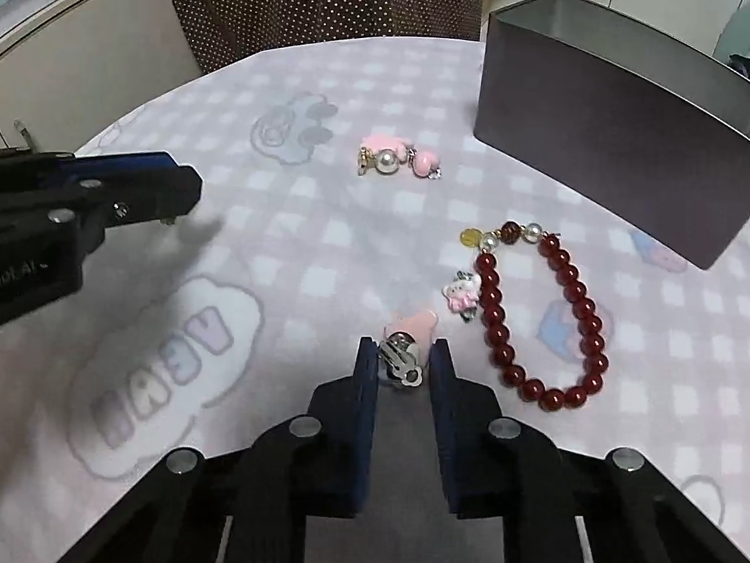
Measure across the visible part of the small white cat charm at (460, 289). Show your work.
Actual size ≈ 1.7 cm
Edges: (458, 315), (462, 270)
Apparent size = √((462 - 458)² + (315 - 270)²) = 45 px
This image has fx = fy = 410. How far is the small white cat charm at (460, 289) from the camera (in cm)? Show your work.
Depth = focal length · actual size / apparent size = 410 · 1.7 / 45 = 15.5 cm
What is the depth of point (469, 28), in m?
0.819
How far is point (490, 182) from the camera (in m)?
0.185
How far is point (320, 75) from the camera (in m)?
0.250
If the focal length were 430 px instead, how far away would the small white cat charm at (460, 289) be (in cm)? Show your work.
Depth = focal length · actual size / apparent size = 430 · 1.7 / 45 = 16.2 cm
